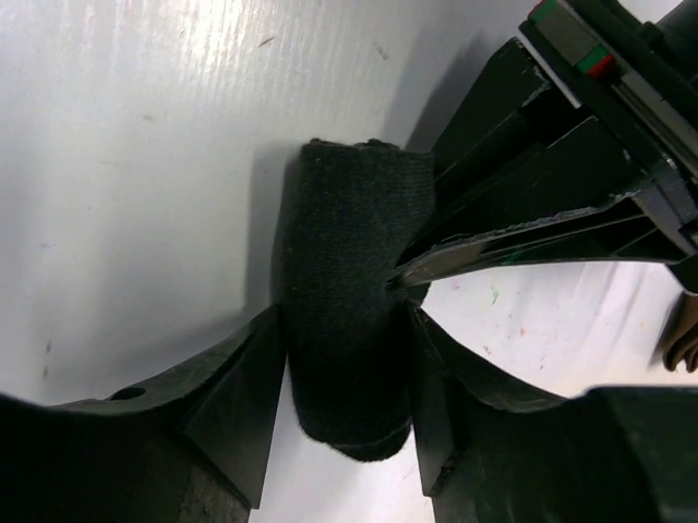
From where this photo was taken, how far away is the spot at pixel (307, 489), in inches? 7.4
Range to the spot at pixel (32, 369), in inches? 4.6
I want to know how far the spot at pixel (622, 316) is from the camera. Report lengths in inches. 11.8
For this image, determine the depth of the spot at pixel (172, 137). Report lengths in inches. 4.6
